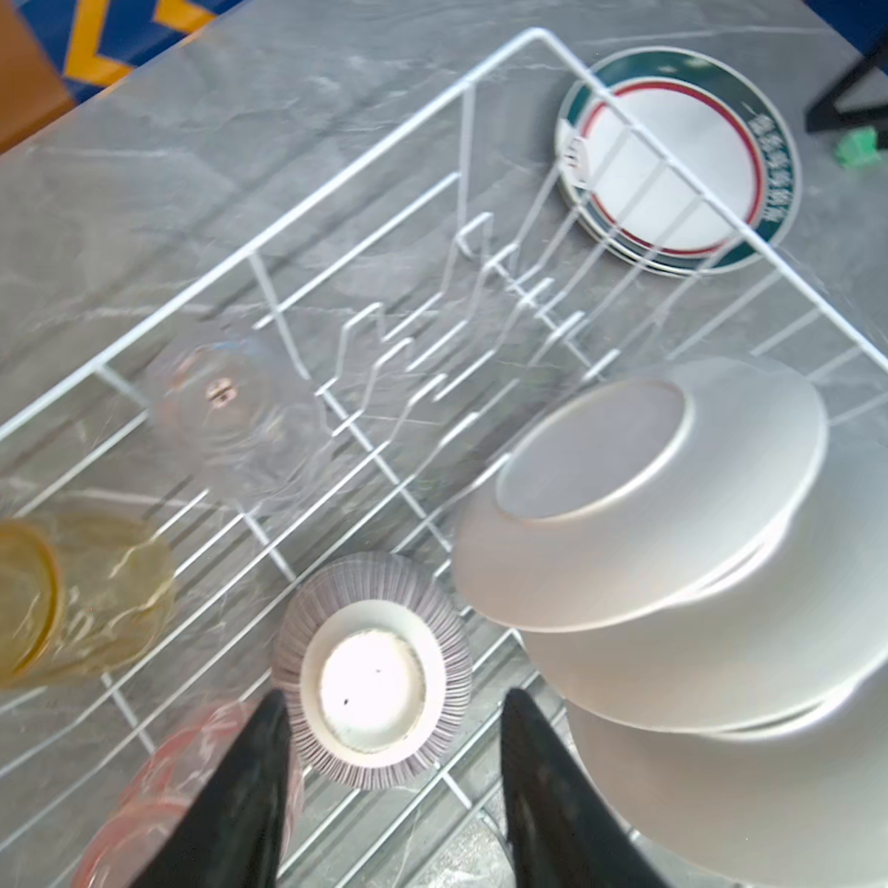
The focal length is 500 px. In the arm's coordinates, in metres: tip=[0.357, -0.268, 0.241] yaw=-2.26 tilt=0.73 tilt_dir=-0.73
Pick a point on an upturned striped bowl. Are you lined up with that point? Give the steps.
Upturned striped bowl: pixel (371, 668)
Going straight down, the gripper lands at: (381, 638)
Gap right in the picture ≈ -0.004 m
Gap up in the picture ≈ -0.012 m
Picture right, in the arm's axes = (cos(yaw), sin(yaw)) = (cos(-2.26), sin(-2.26)) = (-0.636, -0.772)
Picture up, in the arm's axes = (-sin(yaw), cos(yaw)) = (0.772, -0.636)
Move = gap right × picture right + gap up × picture up = -0.004 × (-0.636, -0.772) + (-0.012) × (0.772, -0.636) = (-0.007, 0.011) m
Target = tip + move = (0.357, -0.268) + (-0.007, 0.011) = (0.350, -0.257) m
Length of the move = √((-0.007)² + 0.011²) = 0.013 m
Lined up (within 0.02 m)? 0.013 < 0.02, so yes
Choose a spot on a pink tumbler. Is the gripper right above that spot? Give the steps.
Pink tumbler: pixel (165, 800)
Going straight down, the gripper lands at: (381, 638)
Gap right in the picture ≈ -0.082 m
Gap up in the picture ≈ -0.051 m
Picture right, in the arm's axes = (cos(yaw), sin(yaw)) = (cos(-2.26), sin(-2.26)) = (-0.636, -0.772)
Picture up, in the arm's axes = (-sin(yaw), cos(yaw)) = (0.772, -0.636)
Move = gap right × picture right + gap up × picture up = -0.082 × (-0.636, -0.772) + (-0.051) × (0.772, -0.636) = (0.013, 0.096) m
Target = tip + move = (0.357, -0.268) + (0.013, 0.096) = (0.370, -0.172) m
Length of the move = √(0.013² + 0.096²) = 0.097 m
Lined up (within 0.02 m)? 0.097 ≥ 0.02, so no
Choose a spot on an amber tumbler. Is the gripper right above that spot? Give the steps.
Amber tumbler: pixel (12, 600)
Going straight down, the gripper lands at: (381, 638)
Gap right in the picture ≈ -0.148 m
Gap up in the picture ≈ 0.018 m
Picture right, in the arm's axes = (cos(yaw), sin(yaw)) = (cos(-2.26), sin(-2.26)) = (-0.636, -0.772)
Picture up, in the arm's axes = (-sin(yaw), cos(yaw)) = (0.772, -0.636)
Move = gap right × picture right + gap up × picture up = -0.148 × (-0.636, -0.772) + 0.018 × (0.772, -0.636) = (0.108, 0.103) m
Target = tip + move = (0.357, -0.268) + (0.108, 0.103) = (0.465, -0.165) m
Length of the move = √(0.108² + 0.103²) = 0.149 m
Lined up (within 0.02 m)? 0.149 ≥ 0.02, so no
